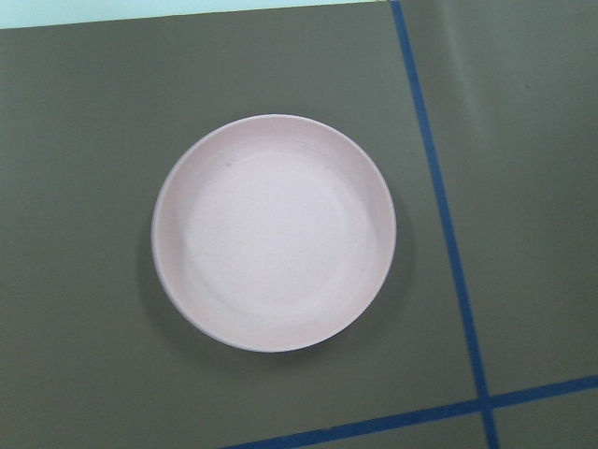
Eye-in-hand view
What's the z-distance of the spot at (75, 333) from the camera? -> approx. 0.350 metres
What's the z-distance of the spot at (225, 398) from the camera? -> approx. 0.349 metres
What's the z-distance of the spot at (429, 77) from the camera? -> approx. 0.438 metres
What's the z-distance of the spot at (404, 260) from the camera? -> approx. 0.389 metres
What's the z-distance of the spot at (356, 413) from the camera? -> approx. 0.355 metres
